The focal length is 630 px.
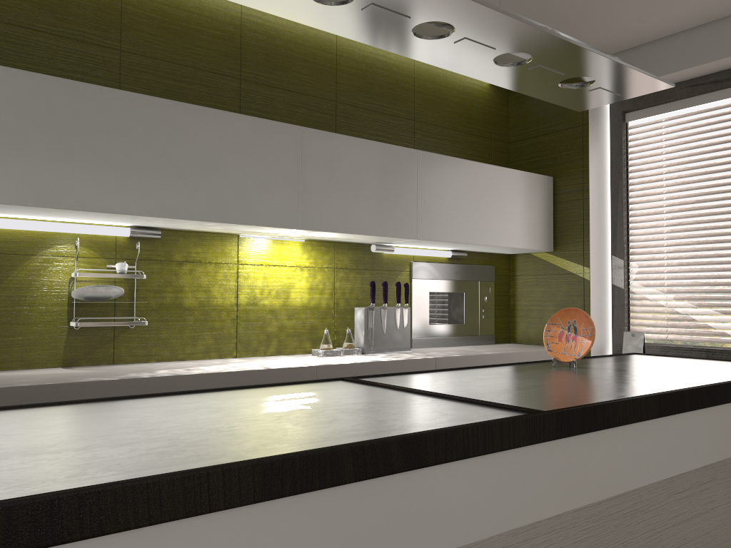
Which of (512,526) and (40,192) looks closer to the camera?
(512,526)

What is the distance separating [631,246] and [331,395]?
104 inches

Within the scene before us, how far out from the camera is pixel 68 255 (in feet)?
7.79

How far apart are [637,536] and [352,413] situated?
1057mm

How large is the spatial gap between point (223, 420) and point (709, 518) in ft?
5.55

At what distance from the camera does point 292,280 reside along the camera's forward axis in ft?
9.72

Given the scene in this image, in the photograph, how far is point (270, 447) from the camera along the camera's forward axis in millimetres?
908

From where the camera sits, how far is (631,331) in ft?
11.4

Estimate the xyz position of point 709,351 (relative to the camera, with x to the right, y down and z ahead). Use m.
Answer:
(1.69, 0.38, 3.11)

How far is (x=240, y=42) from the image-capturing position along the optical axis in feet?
9.32

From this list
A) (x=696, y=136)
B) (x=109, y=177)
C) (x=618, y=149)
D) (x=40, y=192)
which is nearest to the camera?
(x=40, y=192)

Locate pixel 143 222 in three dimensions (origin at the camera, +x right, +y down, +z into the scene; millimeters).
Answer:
(-835, -195, 2385)

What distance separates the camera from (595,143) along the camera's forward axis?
354cm

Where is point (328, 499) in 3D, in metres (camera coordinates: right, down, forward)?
(-0.05, 0.31, 0.88)

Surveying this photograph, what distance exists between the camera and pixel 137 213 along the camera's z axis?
2204 millimetres

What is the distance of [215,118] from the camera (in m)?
2.39

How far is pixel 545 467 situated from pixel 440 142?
2645 mm

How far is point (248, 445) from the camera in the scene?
3.02 feet

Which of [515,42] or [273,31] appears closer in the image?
[515,42]

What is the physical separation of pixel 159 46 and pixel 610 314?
8.88 ft

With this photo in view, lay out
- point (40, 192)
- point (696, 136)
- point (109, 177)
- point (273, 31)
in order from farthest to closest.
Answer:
1. point (696, 136)
2. point (273, 31)
3. point (109, 177)
4. point (40, 192)

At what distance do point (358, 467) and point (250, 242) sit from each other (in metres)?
2.03

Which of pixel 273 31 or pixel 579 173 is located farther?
pixel 579 173
